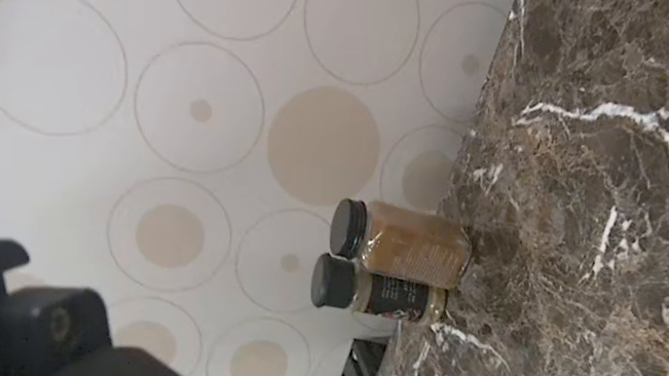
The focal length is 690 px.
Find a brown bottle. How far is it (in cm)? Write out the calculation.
Location: (402, 243)
Opposite edges: (331, 225), (467, 260)
Apparent span = √((467 − 331)² + (260 − 225)²) = 140 px
Real span ≈ 11.1 cm
Distance from the camera = focal length × real span ÷ apparent span = 690 × 11.1 ÷ 140 = 54.7 cm
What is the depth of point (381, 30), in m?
0.61
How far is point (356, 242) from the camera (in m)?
0.52
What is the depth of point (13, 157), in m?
0.55
